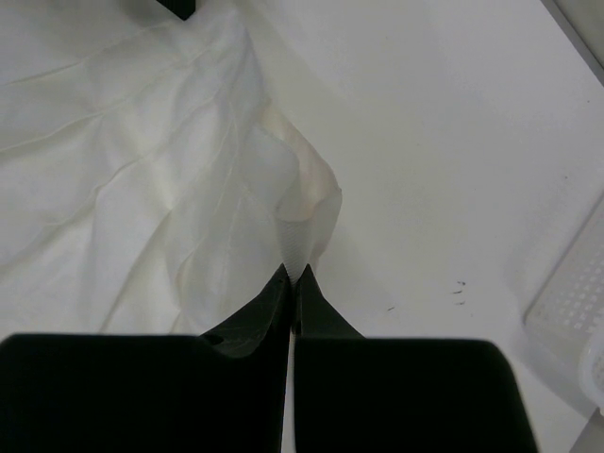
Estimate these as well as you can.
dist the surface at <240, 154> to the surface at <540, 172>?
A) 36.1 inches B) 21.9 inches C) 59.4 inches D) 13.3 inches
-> D
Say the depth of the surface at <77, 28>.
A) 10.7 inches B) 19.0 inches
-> A
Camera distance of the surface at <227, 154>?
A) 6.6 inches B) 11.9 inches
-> B
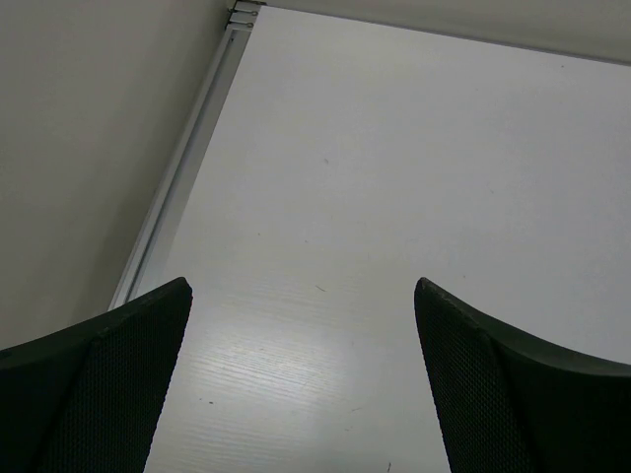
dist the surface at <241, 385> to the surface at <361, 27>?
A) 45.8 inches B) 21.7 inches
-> B
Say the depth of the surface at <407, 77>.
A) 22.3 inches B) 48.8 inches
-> A
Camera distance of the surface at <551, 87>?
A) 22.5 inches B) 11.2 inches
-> A
